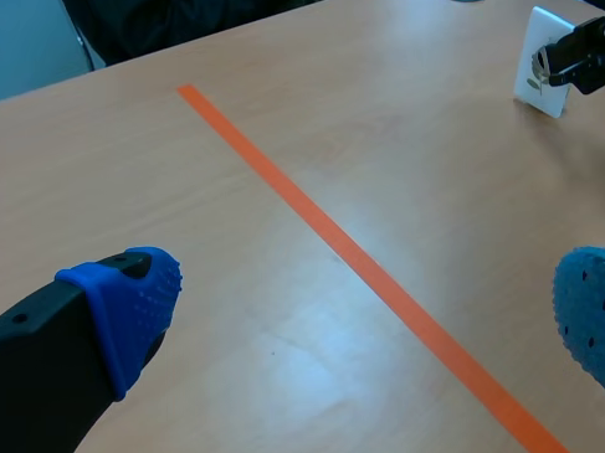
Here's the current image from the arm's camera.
**Is the camera closer to the card near (x=544, y=62) than to the spot at pixel (x=508, y=397)? Write 1 for yes and 0 for no.**
0

**Looking at this photo, is the spot at pixel (x=450, y=124) or the spot at pixel (x=573, y=292) farther from where the picture was taken?**
In this photo, of the spot at pixel (x=450, y=124) and the spot at pixel (x=573, y=292), the more distant one is the spot at pixel (x=450, y=124).

**Please estimate how far the card near (x=544, y=62) lies from the spot at pixel (x=343, y=422). Report lengths in cm.**
The card near (x=544, y=62) and the spot at pixel (x=343, y=422) are 40.5 centimeters apart.

**What's the distance from my viewpoint to the spot at pixel (x=343, y=422) in cm?**
In this image, the depth of the spot at pixel (x=343, y=422) is roughly 30.5 centimeters.

**i need the depth for the spot at pixel (x=457, y=16)
Report lengths in cm.**
The spot at pixel (x=457, y=16) has a depth from the camera of 65.0 centimeters.

**Distance from the spot at pixel (x=573, y=292) to the spot at pixel (x=450, y=124) in cm?**
The spot at pixel (x=450, y=124) and the spot at pixel (x=573, y=292) sit about 42.5 centimeters from each other.

**Determine whether the spot at pixel (x=583, y=55) is located at a distance greater than 70 centimeters from the camera. Write 1 for yes and 0 for no.**
0

**What's the depth to the spot at pixel (x=292, y=381) in cm?**
The camera sees the spot at pixel (x=292, y=381) at a depth of 32.5 centimeters.

